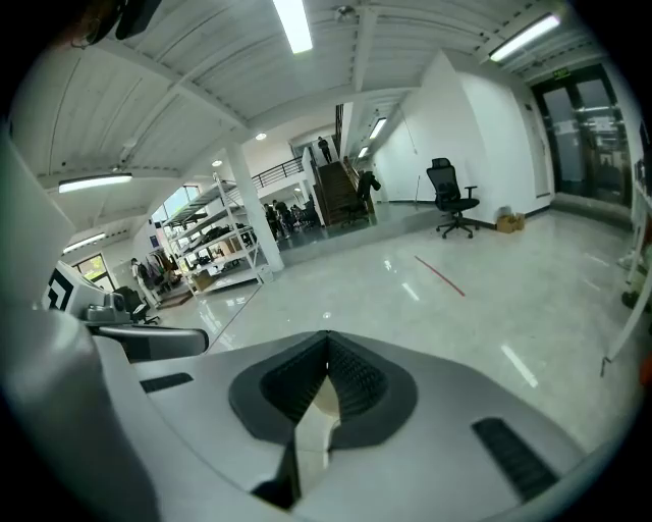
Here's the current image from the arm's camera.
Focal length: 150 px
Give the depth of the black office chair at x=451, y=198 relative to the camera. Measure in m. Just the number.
1.90
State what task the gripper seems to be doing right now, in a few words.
No clear task; the gripper holds nothing
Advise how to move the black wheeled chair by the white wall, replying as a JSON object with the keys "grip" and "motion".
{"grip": "hold the backrest firmly", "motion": "roll it slowly across the floor on its casters"}
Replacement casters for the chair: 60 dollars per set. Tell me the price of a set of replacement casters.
A set of replacement casters costs 60 dollars.
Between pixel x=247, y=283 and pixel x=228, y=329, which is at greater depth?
pixel x=247, y=283
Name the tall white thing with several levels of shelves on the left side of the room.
A metal shelving rack
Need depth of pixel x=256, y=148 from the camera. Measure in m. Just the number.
6.67
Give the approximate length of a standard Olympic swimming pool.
50 metres
